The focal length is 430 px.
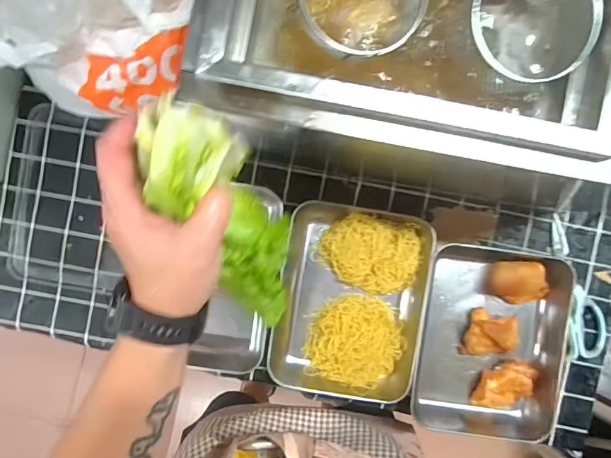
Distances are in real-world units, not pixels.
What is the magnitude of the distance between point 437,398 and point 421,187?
0.30 m

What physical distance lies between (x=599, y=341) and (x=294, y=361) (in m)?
0.44

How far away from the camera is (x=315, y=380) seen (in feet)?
2.01

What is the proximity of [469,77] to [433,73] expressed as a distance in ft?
0.12

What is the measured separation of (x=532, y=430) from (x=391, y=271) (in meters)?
0.30

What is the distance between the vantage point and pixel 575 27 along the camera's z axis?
45.4 centimetres

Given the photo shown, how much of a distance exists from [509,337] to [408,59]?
397mm

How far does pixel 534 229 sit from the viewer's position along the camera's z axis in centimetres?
63.3

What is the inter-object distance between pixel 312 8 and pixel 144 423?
1.356 feet

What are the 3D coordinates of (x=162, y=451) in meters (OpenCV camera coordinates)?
(-0.107, 0.166, 0.316)

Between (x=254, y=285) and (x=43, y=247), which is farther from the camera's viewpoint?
(x=43, y=247)

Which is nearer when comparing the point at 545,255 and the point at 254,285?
the point at 254,285

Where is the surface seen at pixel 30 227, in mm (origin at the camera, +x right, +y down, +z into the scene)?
(-395, -1, 620)

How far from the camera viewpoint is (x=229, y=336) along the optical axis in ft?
2.78

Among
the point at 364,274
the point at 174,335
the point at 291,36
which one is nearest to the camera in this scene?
the point at 174,335

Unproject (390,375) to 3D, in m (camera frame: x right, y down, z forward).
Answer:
(0.119, 0.208, 0.608)

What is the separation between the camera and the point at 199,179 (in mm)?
278

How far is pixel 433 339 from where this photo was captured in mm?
622

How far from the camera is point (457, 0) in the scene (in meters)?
0.46

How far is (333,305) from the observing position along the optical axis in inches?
24.20

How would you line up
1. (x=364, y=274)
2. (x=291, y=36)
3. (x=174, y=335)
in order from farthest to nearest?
(x=364, y=274) > (x=291, y=36) > (x=174, y=335)

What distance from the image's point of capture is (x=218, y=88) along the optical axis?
406 millimetres

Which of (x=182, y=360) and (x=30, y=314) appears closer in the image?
(x=182, y=360)
